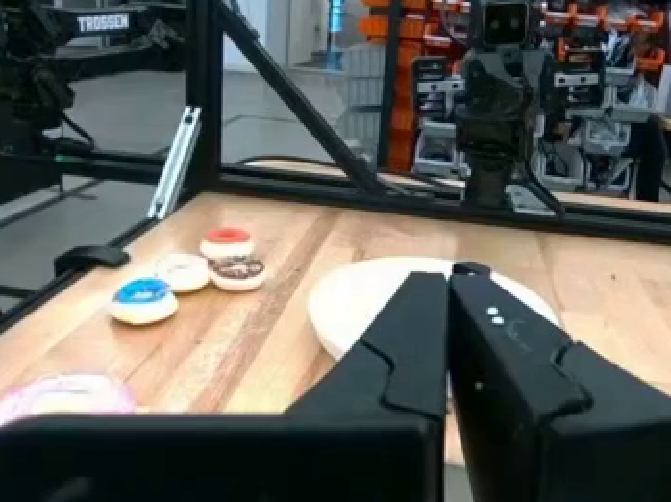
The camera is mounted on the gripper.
Input: How far is the white plate at x=348, y=299 from my fingertips in centimeters?
Output: The gap from the gripper tips to the white plate at x=348, y=299 is around 40 centimetres.
